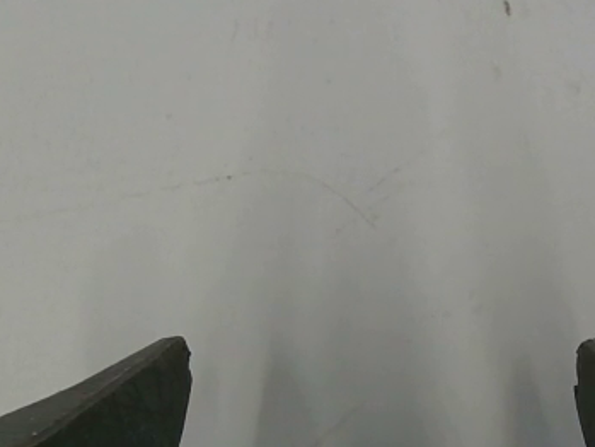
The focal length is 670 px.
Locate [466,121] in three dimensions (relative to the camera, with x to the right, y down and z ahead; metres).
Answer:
(0.059, -0.036, 0.232)

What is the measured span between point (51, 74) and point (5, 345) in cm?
11.4

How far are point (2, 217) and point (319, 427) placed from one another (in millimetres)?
140

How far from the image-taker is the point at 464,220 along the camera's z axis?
0.213 m

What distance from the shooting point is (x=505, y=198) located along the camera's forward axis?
21.4 centimetres

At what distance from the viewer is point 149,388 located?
128 mm

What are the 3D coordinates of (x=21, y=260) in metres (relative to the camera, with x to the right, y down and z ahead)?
(-0.094, 0.013, 0.241)

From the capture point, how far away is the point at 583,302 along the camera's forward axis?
0.191 meters

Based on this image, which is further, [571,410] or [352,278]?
[352,278]

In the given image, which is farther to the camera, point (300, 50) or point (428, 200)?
point (300, 50)

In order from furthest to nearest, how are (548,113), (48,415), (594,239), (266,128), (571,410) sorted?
(266,128), (548,113), (594,239), (571,410), (48,415)

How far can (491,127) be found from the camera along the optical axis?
0.752 feet

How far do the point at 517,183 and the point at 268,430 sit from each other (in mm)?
112

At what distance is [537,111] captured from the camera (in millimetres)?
228

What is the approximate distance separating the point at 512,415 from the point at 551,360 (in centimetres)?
2.0

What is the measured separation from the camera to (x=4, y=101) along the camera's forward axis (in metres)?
0.281

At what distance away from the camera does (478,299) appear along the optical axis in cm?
19.9

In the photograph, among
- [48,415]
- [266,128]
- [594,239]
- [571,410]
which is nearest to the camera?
[48,415]

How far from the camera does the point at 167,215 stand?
23.8 cm

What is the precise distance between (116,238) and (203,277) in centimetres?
3.6

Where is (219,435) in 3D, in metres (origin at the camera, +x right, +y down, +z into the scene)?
(-0.023, 0.062, 0.196)

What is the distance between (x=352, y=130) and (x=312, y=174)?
0.022 meters

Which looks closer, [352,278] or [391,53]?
[352,278]
